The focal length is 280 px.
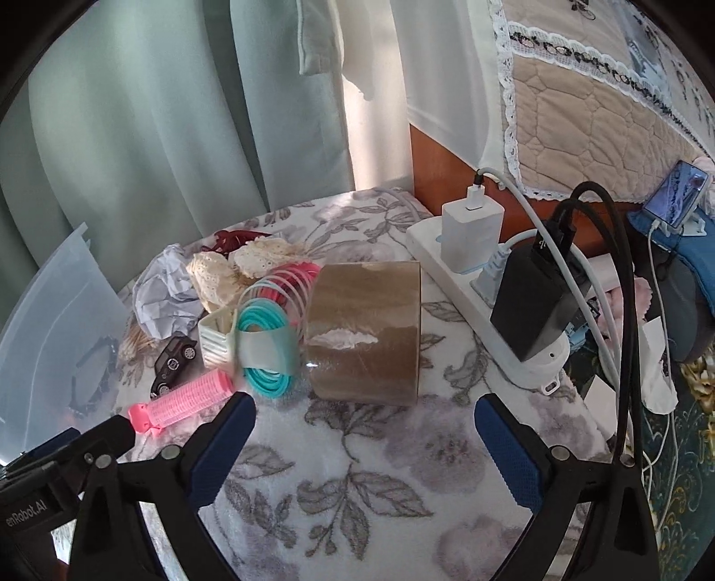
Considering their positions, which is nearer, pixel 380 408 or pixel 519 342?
pixel 519 342

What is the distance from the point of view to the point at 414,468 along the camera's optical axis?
0.486 feet

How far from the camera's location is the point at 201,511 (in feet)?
0.45

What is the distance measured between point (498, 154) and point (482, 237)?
81 millimetres

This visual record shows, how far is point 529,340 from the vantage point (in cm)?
13.7

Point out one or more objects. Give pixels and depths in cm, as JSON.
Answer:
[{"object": "white power strip", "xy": [477, 308], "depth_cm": 19.1}, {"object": "brown tape roll", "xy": [364, 333], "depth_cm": 13.1}]

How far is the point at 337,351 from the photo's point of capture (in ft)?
0.44

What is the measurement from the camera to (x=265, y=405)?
7.59 inches

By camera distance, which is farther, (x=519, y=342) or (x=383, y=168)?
(x=383, y=168)

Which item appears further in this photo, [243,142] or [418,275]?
[243,142]

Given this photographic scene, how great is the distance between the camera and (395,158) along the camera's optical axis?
38.1cm

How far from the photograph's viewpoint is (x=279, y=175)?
1.130 feet

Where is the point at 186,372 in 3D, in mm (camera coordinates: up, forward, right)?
(-55, 217, -164)

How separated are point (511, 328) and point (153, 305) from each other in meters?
0.31

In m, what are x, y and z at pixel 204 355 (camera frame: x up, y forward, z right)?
(-0.036, 0.204, -0.132)

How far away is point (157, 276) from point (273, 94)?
0.837 ft

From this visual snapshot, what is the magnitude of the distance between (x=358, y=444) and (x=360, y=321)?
0.286ft

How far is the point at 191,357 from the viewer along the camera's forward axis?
0.714ft
